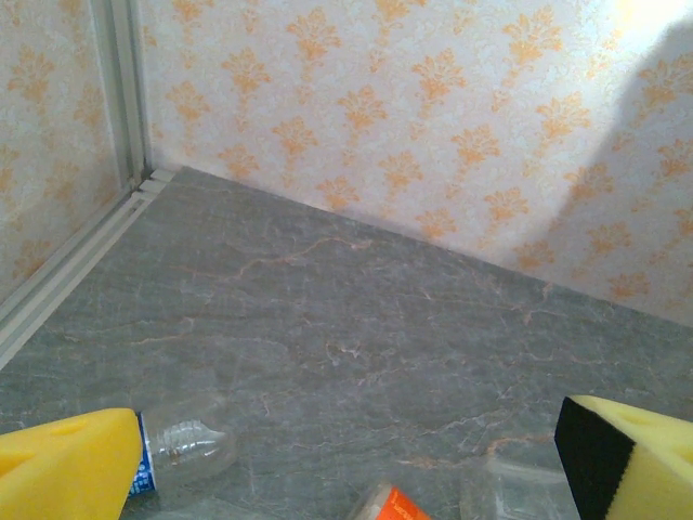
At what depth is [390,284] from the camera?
1.770ft

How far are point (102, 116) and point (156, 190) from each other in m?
0.108

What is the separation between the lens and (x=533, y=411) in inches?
18.02

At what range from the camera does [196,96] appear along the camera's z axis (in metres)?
0.534

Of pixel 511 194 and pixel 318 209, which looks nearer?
pixel 511 194

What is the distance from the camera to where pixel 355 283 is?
52.7cm

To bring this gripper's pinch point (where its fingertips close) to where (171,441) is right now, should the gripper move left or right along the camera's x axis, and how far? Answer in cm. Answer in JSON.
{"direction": "left", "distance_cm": 12.4}

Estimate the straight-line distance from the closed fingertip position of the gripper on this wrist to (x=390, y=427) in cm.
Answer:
34.2

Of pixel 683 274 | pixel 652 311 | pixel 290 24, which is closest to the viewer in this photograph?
pixel 290 24

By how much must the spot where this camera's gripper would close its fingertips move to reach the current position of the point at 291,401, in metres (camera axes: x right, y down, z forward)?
(-0.048, 0.099, 0.311)

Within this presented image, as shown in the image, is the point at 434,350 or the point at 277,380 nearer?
the point at 277,380

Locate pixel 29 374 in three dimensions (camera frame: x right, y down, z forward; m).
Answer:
(-0.270, 0.098, 0.365)

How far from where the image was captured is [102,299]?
0.431 meters

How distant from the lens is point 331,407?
0.408m

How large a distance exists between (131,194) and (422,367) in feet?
1.434

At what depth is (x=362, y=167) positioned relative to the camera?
0.555m

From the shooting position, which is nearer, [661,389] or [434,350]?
[434,350]

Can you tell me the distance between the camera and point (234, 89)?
1.698 feet

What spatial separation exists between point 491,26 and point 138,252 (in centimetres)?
44.6

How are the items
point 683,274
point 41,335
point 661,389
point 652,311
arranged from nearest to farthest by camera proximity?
point 41,335, point 661,389, point 683,274, point 652,311

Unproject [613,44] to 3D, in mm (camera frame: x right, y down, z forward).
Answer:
(264, -210, 409)

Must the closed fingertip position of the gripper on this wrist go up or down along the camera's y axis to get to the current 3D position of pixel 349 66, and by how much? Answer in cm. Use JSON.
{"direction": "up", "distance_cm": 25.1}

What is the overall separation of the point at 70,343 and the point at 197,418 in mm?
165

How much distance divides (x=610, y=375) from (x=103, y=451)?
58.5cm

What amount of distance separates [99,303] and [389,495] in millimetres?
329

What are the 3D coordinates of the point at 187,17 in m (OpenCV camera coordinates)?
(-0.172, -0.272, 0.473)

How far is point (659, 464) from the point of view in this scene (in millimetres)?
63
